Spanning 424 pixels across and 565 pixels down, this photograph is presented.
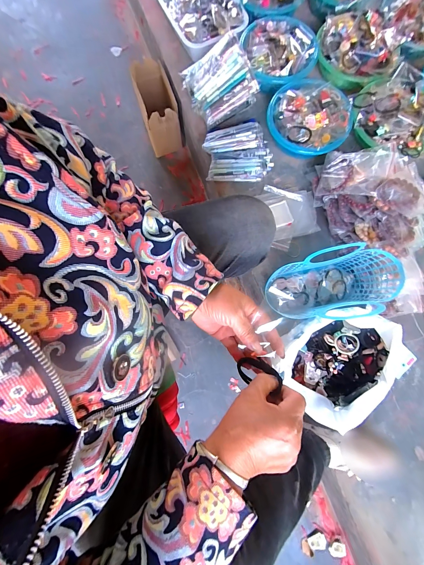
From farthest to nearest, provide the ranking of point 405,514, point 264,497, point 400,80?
point 400,80 > point 405,514 > point 264,497

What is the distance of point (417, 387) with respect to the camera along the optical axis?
0.635 m

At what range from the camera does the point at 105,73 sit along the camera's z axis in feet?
3.190

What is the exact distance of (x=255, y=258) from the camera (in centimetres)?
47.4

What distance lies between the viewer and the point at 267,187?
69.0cm

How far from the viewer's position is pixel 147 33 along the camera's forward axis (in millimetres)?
960

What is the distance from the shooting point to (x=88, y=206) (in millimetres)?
187

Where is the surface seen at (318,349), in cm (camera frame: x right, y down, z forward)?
(25.8, 16.4, 59.3)

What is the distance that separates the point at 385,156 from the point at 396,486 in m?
0.805

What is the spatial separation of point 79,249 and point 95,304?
4.5cm

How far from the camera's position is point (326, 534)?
0.744m

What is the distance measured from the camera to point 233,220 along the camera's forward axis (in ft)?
1.388

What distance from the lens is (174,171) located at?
92.1 cm

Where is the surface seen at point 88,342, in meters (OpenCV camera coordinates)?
(-0.099, 0.048, 0.195)

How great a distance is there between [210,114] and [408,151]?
540 mm

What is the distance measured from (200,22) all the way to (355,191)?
66.4 cm

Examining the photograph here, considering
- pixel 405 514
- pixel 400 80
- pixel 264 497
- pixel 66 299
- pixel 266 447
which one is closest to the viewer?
pixel 66 299

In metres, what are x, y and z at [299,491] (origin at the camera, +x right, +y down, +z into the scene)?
(0.155, 0.371, 0.432)

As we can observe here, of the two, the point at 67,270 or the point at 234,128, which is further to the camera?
the point at 234,128

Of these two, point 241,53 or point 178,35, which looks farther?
point 178,35

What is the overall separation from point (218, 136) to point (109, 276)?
616mm

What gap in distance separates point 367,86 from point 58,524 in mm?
1039

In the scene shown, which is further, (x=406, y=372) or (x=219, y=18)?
(x=219, y=18)
